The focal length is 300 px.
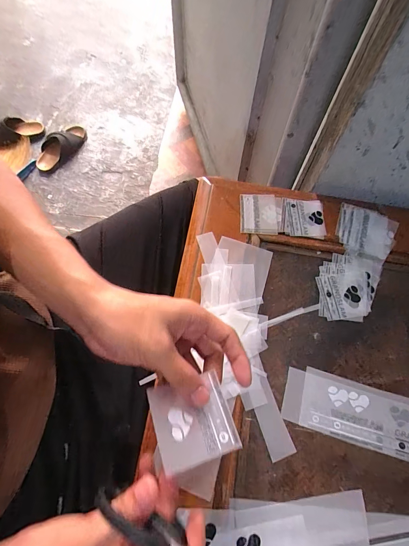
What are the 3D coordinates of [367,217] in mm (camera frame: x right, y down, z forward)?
(228, -78, 415)

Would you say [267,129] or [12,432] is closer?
[12,432]

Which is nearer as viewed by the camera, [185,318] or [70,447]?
[185,318]

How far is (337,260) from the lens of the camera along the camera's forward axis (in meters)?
0.40

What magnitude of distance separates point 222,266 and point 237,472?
0.23 metres

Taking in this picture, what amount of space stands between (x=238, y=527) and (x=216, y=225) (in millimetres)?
337

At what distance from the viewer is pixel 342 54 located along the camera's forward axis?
1.092ft

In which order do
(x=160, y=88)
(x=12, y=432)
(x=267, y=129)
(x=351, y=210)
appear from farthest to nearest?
1. (x=160, y=88)
2. (x=267, y=129)
3. (x=351, y=210)
4. (x=12, y=432)

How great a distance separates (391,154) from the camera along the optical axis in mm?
378

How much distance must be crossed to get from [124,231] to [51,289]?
0.24 metres

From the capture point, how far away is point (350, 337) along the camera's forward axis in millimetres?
386

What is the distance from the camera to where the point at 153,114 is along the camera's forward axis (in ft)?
4.38

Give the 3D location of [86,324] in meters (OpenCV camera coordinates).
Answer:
(-0.096, 0.042, 0.242)

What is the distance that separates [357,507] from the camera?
0.29 metres

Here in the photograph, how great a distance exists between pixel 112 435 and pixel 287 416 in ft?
0.68

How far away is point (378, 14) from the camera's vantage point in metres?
0.30

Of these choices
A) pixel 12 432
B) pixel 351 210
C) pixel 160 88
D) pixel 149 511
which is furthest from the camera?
pixel 160 88

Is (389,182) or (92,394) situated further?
(389,182)

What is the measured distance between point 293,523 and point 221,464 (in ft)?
0.28

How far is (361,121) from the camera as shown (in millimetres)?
337

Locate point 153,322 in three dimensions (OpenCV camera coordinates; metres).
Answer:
(-0.042, 0.041, 0.243)

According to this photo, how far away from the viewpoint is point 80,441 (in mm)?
346

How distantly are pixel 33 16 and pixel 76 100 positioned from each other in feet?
2.92
